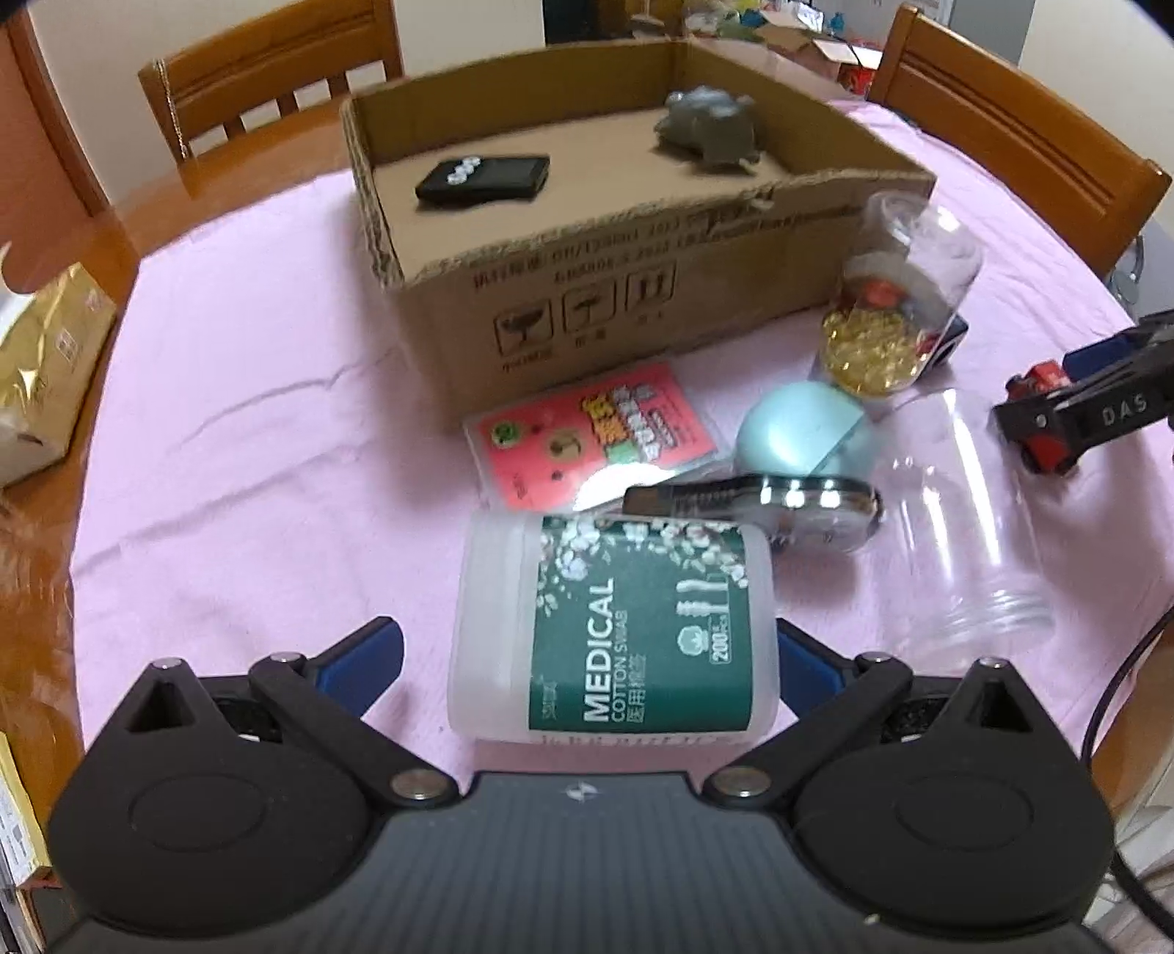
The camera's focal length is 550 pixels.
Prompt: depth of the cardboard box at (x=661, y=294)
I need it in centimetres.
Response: It's roughly 18.7 cm from the lens.

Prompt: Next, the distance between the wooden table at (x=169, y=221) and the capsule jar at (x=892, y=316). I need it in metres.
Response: About 0.527 m, straight-line.

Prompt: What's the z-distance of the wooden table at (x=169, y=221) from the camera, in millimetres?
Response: The depth is 330 mm.

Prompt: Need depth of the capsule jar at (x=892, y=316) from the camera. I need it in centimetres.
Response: Somewhere near 15.7 cm.

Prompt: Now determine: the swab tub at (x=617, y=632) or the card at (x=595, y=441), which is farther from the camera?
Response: I think the card.

